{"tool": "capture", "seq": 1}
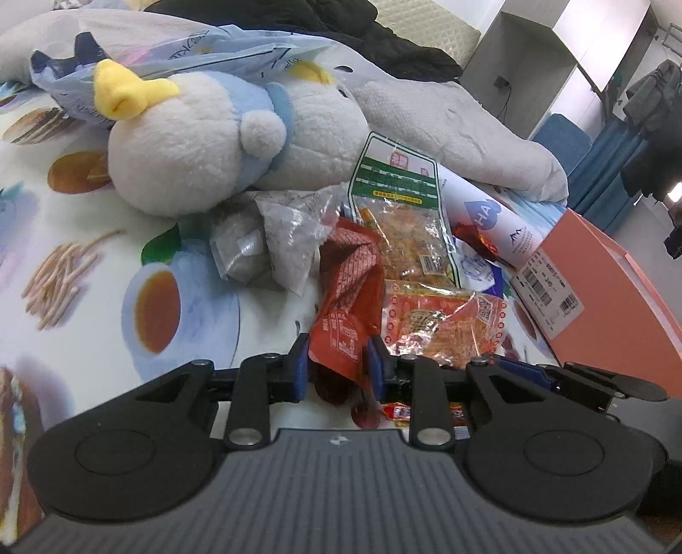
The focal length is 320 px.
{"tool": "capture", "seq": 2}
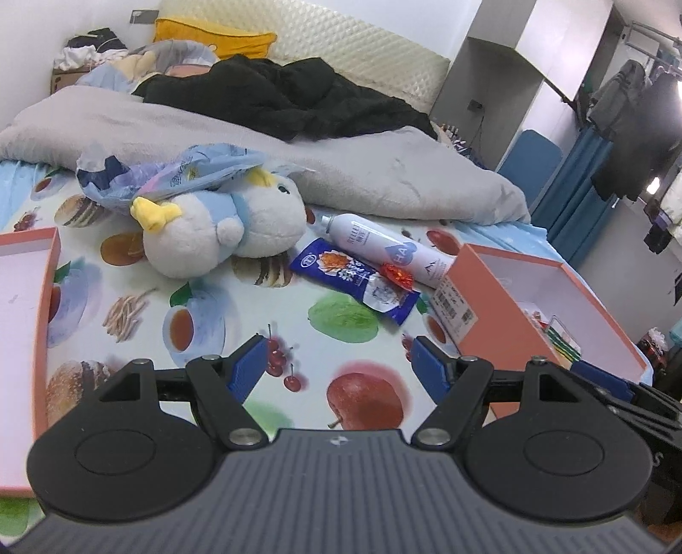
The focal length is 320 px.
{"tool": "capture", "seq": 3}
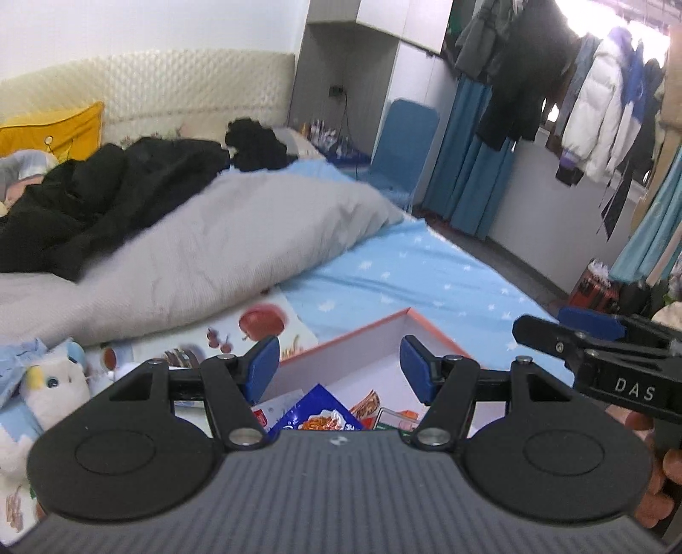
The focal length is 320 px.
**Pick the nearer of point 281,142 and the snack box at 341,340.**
The snack box at 341,340

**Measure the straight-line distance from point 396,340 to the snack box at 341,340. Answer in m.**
0.154 m

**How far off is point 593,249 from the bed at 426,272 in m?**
1.729 m

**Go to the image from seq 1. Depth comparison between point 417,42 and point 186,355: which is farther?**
Point 417,42

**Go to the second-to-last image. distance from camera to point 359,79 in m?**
1.681 m

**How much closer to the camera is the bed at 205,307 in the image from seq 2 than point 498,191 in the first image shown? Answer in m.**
0.242 m

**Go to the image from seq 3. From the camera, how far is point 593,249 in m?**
1.687 m

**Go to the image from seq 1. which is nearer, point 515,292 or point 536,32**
Point 515,292

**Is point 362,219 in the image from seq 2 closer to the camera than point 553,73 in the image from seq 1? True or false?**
True

